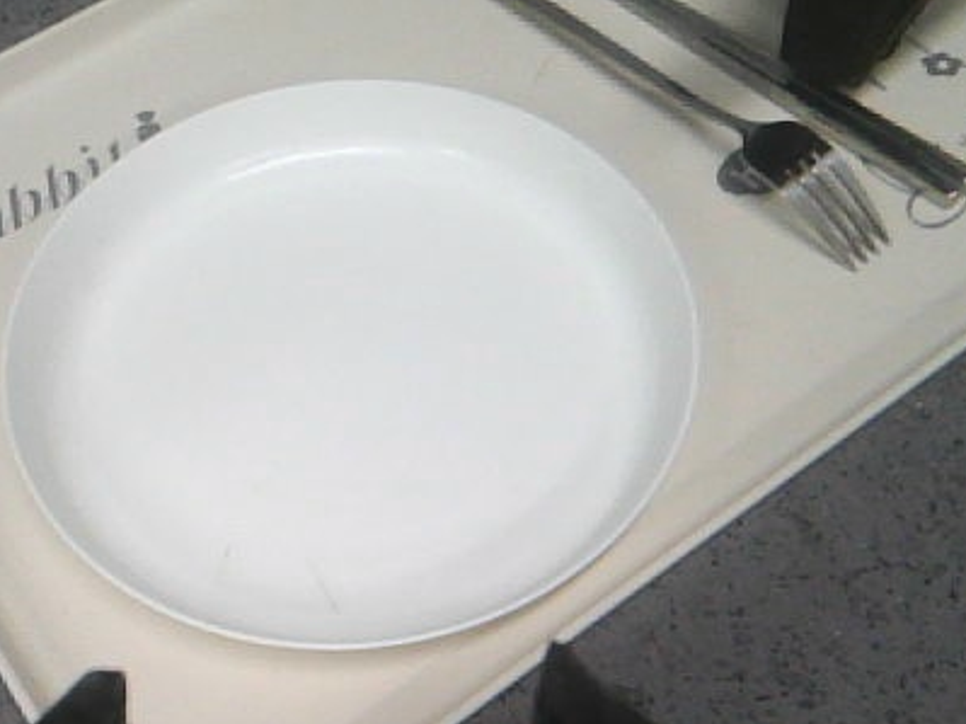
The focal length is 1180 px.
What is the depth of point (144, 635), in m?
0.30
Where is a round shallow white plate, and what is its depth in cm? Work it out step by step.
Pixel: (352, 362)
Edge pixels: (8, 365), (696, 365)
Span in the image = 696 - 8 = 688 px
Actual span ~ 18.2 cm
Distance = focal length * actual span / span in the image = 1180 * 18.2 / 688 = 31.2 cm
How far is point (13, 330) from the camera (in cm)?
32.3
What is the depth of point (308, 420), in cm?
32.3
